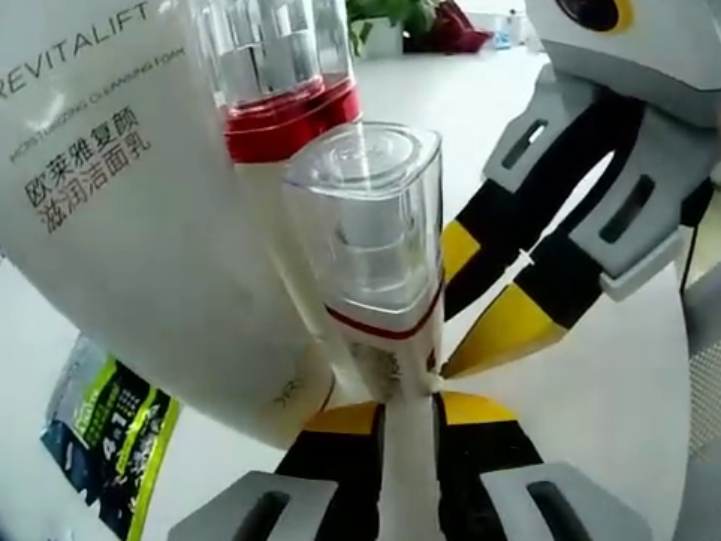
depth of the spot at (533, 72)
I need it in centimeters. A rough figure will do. 57 centimeters
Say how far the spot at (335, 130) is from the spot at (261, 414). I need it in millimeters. 83 millimeters
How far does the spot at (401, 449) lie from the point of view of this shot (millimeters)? 127 millimeters
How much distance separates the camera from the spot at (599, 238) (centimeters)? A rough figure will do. 8 centimeters
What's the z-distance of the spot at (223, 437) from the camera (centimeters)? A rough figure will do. 14 centimeters
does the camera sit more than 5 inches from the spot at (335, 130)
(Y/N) N
